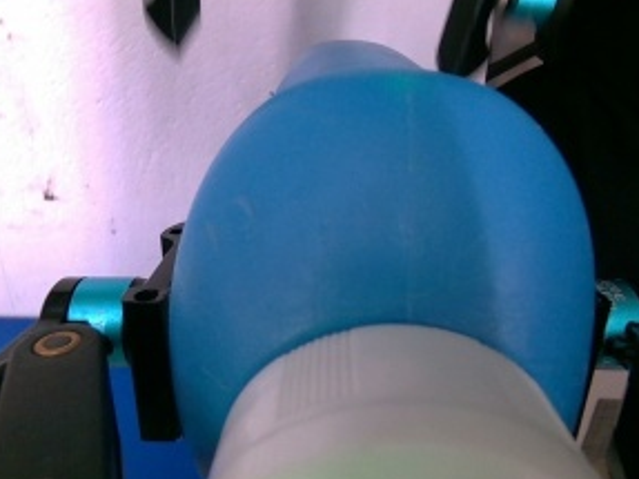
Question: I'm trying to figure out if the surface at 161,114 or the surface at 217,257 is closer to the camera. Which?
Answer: The surface at 217,257.

